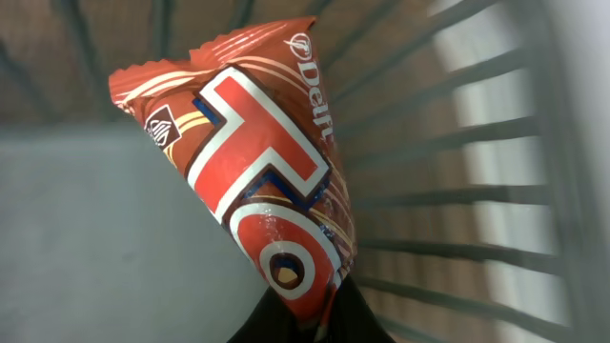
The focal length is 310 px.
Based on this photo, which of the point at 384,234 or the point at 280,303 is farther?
the point at 384,234

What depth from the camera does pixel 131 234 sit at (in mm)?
262

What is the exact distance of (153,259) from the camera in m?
0.267

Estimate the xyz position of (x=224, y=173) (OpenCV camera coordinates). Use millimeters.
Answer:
(-19, 0, 70)

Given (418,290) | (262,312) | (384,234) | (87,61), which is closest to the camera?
(262,312)

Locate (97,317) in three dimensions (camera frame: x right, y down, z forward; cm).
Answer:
(-16.7, 11.6, 24.4)

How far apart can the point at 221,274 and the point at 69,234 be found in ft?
0.418

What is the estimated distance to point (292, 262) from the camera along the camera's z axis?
68 mm

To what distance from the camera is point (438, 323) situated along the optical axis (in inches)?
8.26

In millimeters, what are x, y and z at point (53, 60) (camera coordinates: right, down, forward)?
(-150, -66, 181)

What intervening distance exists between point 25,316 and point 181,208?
131mm

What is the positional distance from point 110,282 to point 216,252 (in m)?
0.087

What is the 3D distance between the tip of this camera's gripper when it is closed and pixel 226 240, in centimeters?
21.8

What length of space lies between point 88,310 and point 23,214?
0.088 meters

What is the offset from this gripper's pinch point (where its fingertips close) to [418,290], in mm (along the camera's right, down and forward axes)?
(82, 52, 128)

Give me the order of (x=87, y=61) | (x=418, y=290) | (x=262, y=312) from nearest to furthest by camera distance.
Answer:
(x=262, y=312) < (x=87, y=61) < (x=418, y=290)

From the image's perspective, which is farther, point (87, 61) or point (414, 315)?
point (414, 315)

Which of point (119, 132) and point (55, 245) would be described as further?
point (119, 132)

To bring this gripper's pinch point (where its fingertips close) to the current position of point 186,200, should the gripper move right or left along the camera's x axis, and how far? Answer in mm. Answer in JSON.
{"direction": "left", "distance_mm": 111}

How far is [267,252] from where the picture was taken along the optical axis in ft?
0.225

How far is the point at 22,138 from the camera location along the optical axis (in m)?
0.238

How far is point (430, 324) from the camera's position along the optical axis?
0.215m

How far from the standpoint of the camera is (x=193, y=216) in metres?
0.287

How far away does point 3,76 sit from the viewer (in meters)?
0.188

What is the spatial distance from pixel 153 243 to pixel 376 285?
19.4cm

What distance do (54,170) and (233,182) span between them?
0.255m

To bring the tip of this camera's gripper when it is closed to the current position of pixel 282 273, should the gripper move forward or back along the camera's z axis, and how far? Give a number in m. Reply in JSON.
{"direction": "back", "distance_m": 0.027}
